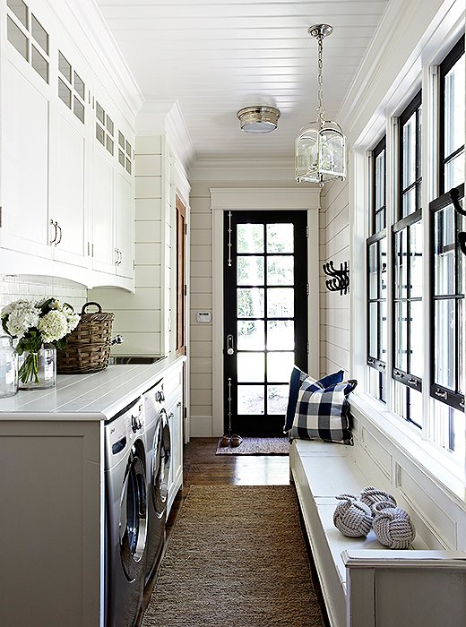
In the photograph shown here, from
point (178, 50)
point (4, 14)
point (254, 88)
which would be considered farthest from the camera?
point (254, 88)

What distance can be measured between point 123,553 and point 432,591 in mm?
1057

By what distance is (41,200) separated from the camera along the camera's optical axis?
2.25 m

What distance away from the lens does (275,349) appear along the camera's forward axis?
579 cm

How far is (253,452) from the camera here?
5191 millimetres

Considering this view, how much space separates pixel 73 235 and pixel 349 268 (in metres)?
2.20

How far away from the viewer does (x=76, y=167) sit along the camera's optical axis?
272 centimetres

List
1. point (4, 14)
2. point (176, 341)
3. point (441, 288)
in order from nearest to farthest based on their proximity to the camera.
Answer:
point (4, 14), point (441, 288), point (176, 341)

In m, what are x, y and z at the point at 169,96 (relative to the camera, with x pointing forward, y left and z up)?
(3.97, 0.42, 1.43)

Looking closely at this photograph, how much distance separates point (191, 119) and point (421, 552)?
3.58 metres

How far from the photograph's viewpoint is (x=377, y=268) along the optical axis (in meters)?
3.67

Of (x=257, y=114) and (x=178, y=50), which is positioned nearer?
(x=178, y=50)

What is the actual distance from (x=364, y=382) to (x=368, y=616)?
2335mm

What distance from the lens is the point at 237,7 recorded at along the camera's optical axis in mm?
2723

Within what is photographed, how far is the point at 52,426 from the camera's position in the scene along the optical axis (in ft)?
6.36

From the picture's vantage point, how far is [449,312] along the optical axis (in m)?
2.26

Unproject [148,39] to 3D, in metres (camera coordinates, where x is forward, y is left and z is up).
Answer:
(3.08, 0.43, 1.39)

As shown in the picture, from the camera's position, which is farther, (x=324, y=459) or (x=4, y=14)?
(x=324, y=459)

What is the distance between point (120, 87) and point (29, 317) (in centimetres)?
188

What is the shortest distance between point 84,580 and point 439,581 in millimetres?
1082

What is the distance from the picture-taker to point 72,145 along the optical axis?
105 inches

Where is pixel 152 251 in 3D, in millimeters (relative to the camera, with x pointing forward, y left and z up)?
(4121, 547, 424)
